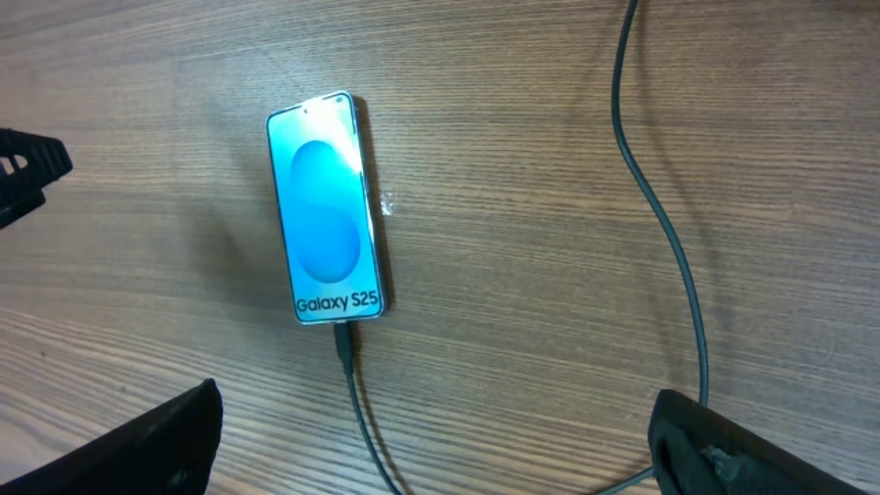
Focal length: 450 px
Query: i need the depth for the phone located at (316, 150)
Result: Approximately 29.1 cm
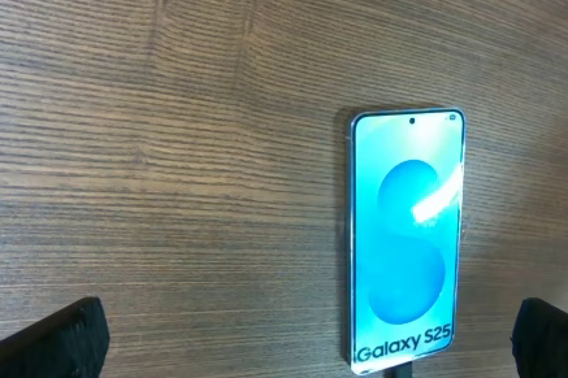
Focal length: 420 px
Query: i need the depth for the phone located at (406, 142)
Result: Approximately 21.7 cm
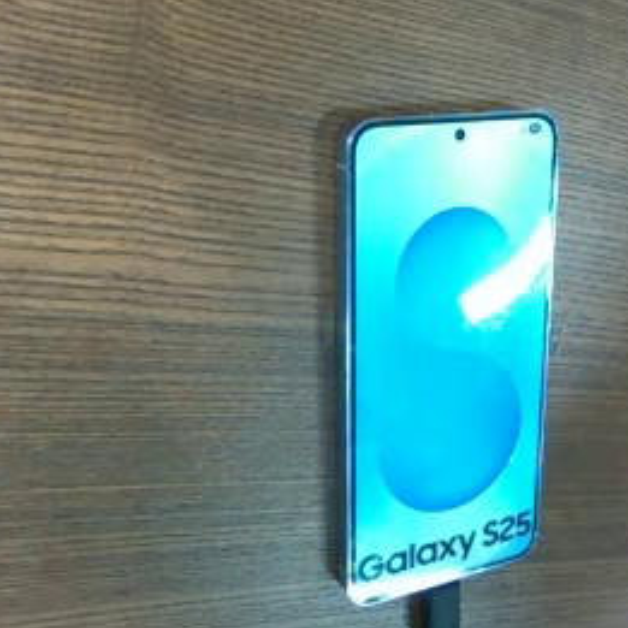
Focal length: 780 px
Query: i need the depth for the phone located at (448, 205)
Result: Approximately 21.9 cm
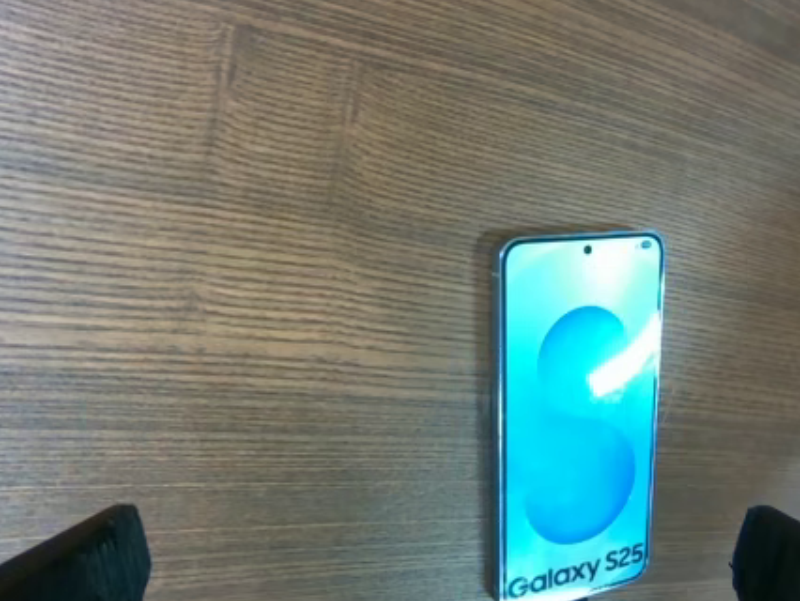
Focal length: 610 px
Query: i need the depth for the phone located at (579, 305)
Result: Approximately 21.9 cm
